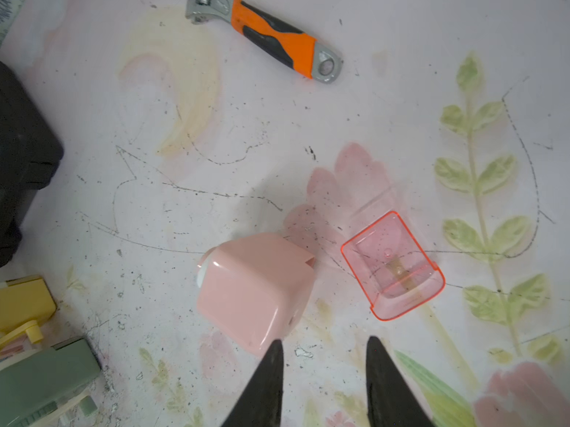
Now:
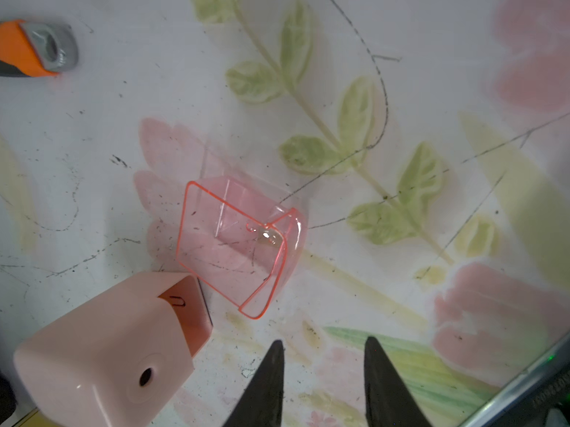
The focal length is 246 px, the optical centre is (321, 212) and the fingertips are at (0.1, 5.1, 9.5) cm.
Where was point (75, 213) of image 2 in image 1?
[238, 159]
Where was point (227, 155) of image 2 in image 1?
[402, 201]
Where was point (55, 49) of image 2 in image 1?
[331, 71]
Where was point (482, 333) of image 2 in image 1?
[514, 413]
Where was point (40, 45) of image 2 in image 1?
[317, 59]
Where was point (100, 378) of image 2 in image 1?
[283, 306]
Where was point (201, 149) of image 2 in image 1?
[385, 185]
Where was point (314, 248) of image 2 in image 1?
[426, 293]
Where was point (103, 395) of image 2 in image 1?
[276, 318]
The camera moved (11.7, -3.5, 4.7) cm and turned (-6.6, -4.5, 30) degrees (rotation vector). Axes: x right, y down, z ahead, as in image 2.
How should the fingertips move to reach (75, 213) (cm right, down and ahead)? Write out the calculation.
In image 1: (238, 159)
Lens distortion: small
Without the rotation = (238, 159) rotated by (6.6, 4.5, -30) degrees = (234, 176)
Disparity in x = 234 - 75 = 159 px
Pixels from centre = 234 - 321 = -87 px
Depth = (focal length * move right - pixels from centre * move ahead) / disparity = (246 * 11.7 - (-87) * 4.7) / 159 = (2878.2 - (-408.9)) / 159 = 3287.1 / 159 = 20.7 cm
Right of the camera = (x - centre x) * depth / focal length = (75 - 321) * 20.7 / 246 = -20.7 cm
Down from the camera = (y - centre y) * depth / focal length = (213 - 212) * 20.7 / 246 = 0.1 cm
From the fingertips = (right, down, depth) - fingertips = (-20.7, 0.1, 20.7) - (0.1, 5.1, 9.5) = (-20.8, -5.0, 11.2) cm
Between the fingers? no
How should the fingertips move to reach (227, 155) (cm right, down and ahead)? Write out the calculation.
In image 1: (402, 201)
Lens distortion: small
Without the rotation = (402, 201) rotated by (6.6, 4.5, -30) degrees = (400, 127)
Disparity in x = 400 - 227 = 173 px
Pixels from centre = 400 - 321 = 79 px
Depth = (focal length * move right - pixels from centre * move ahead) / disparity = (246 * 11.7 - 79 * 4.7) / 173 = (2878.2 - 371.3) / 173 = 2506.9 / 173 = 14.5 cm
Right of the camera ~ -5.5 cm
Down from the camera ~ -3.1 cm
From the fingertips = (right, down, depth) - fingertips = (-5.5, -3.1, 14.5) - (0.1, 5.1, 9.5) = (-5.6, -8.2, 5.0) cm
Between the fingers? no
